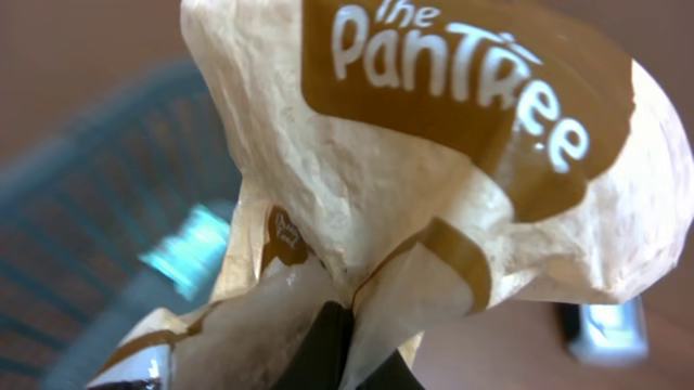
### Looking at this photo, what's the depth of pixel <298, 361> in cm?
6.3

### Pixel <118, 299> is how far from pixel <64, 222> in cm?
16.3

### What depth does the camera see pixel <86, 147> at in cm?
34.0

